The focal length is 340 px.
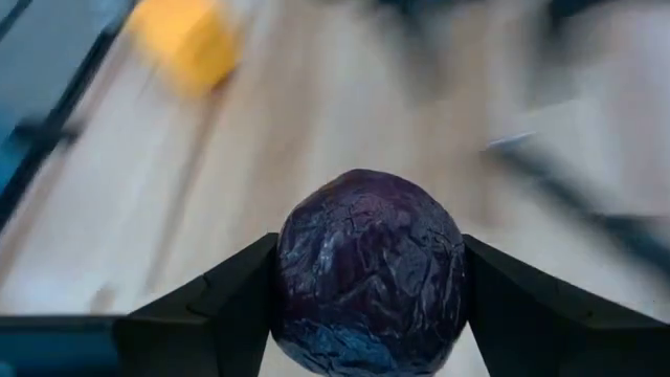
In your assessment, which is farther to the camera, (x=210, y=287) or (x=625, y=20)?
(x=625, y=20)

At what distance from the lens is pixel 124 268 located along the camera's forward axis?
0.252m

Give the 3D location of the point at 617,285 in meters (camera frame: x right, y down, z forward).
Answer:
(0.193, 0.064, 0.233)

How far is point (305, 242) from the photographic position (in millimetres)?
85

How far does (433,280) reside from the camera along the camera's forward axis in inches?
3.17

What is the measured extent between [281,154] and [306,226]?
206 mm

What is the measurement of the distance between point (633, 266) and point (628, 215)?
0.120 feet

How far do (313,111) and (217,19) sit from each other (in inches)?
4.07

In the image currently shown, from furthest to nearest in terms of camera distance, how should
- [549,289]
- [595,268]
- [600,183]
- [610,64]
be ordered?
[610,64] > [600,183] > [595,268] > [549,289]

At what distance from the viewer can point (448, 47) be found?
326 millimetres

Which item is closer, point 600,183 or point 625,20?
point 600,183

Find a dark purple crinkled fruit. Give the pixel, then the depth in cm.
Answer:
(369,273), 7.8 cm

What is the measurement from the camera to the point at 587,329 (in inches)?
2.20

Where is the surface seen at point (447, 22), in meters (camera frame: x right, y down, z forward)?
(0.112, -0.168, 0.339)

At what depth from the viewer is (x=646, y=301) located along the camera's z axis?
22.8 cm

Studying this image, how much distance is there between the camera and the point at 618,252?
0.242m

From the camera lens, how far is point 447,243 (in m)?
0.086

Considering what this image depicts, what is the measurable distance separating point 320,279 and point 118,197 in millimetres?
262
